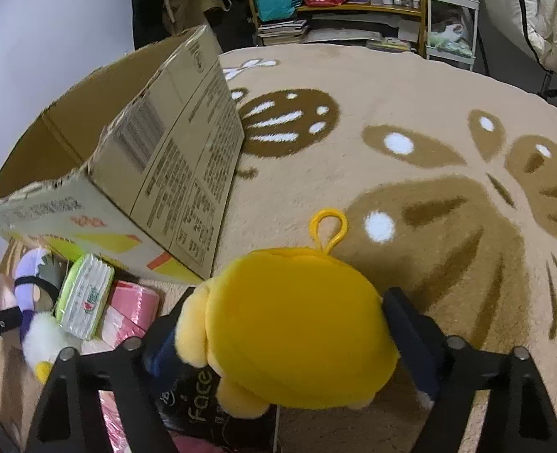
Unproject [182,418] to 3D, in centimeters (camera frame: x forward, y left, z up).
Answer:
(8.9, 4.6, -8.9)

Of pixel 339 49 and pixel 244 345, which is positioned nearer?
pixel 244 345

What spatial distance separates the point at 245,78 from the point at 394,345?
1.094 ft

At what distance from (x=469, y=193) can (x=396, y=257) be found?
81mm

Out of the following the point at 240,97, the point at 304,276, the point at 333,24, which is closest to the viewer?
the point at 304,276

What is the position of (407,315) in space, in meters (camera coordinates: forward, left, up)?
(0.079, -0.045, -0.032)

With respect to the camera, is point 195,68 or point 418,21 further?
point 418,21

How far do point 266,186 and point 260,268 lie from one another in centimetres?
10.5

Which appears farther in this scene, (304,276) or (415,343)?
(304,276)

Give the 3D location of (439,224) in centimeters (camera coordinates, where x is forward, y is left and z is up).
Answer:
(14.1, -10.3, 0.1)

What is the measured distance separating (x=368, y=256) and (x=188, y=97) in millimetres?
137

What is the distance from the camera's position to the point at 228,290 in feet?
0.28

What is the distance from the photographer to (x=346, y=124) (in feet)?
0.69

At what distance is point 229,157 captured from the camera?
18.8cm

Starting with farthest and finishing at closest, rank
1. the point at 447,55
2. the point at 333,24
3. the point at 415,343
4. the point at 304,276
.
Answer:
the point at 333,24 > the point at 447,55 > the point at 304,276 > the point at 415,343

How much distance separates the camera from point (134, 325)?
0.426ft

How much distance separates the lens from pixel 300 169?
190 millimetres

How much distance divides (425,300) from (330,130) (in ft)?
0.52

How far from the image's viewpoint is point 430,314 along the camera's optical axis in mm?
115

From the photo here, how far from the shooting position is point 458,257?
12.7 centimetres

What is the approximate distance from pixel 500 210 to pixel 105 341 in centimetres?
28.1

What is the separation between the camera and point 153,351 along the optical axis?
0.07 meters

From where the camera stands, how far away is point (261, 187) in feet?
0.62
